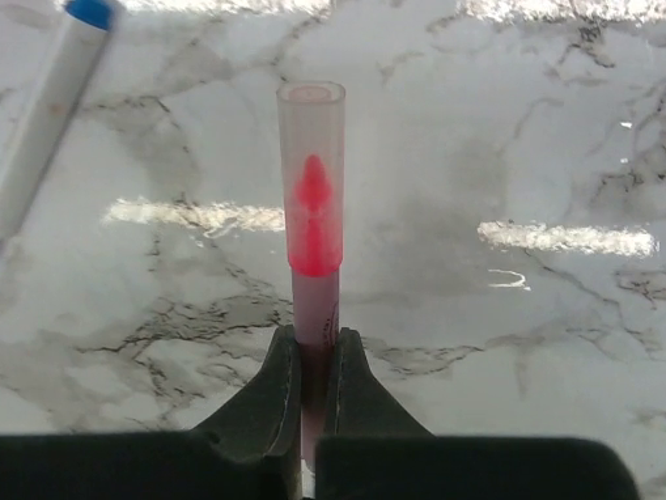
shallower of the point at column 531, row 101 and the point at column 276, row 406 ... point at column 276, row 406
shallower of the point at column 212, row 248 and the point at column 100, row 3 ... point at column 100, row 3
shallower of the point at column 16, row 265 and the point at column 633, row 102 ... point at column 633, row 102
lens-to-point at column 603, row 344 distance (centimetres) ... 17.6
